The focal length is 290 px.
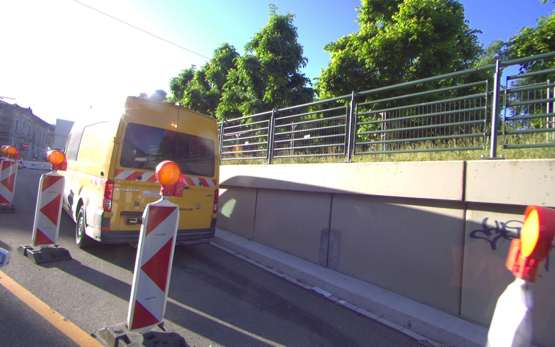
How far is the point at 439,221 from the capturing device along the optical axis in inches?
148

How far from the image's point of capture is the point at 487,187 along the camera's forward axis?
3351 mm

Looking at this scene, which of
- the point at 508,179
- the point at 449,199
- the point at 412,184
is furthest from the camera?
the point at 412,184

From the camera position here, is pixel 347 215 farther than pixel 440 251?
Yes

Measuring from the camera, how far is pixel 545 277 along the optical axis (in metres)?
2.99

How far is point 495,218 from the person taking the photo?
132 inches

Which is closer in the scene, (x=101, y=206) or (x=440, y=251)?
(x=440, y=251)

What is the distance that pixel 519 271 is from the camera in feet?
10.3

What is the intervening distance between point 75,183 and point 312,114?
4.68 meters

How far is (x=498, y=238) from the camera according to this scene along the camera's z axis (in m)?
3.32

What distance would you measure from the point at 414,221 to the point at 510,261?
110 centimetres

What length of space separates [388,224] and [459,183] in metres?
1.10

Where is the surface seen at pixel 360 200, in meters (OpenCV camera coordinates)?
(1.34, 0.43, 4.59)

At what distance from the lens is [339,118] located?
5.04m

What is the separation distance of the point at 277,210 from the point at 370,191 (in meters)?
2.13

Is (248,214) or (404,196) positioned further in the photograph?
(248,214)

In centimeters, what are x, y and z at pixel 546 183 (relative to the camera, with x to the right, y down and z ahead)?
(284, 10, 300)

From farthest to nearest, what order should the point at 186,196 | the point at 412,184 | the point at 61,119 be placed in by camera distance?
1. the point at 61,119
2. the point at 412,184
3. the point at 186,196

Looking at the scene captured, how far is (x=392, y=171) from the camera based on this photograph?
13.7 ft

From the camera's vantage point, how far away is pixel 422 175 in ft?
12.7

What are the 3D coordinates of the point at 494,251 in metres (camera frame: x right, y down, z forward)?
(2.55, 0.88, 3.33)

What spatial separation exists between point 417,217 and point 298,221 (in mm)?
2154

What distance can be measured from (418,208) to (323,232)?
64.5 inches
